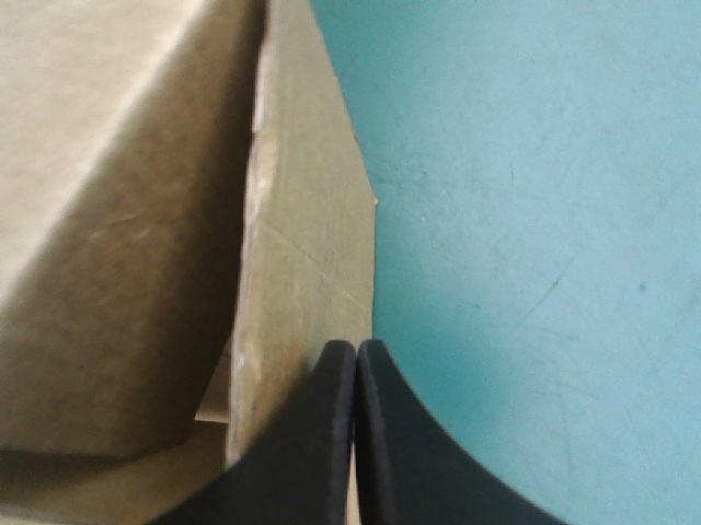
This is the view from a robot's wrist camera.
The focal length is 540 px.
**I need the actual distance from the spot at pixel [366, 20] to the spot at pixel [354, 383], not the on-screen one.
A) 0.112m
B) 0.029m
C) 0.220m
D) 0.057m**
C) 0.220m

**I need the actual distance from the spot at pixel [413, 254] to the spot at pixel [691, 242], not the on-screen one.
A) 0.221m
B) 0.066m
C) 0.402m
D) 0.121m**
D) 0.121m

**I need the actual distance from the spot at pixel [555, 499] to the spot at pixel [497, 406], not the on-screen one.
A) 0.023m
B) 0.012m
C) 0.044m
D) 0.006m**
C) 0.044m

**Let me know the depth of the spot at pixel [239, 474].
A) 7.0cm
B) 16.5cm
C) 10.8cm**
A) 7.0cm

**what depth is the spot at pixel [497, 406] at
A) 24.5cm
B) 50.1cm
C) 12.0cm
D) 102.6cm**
A) 24.5cm

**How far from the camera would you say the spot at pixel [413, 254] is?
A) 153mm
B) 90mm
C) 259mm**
C) 259mm

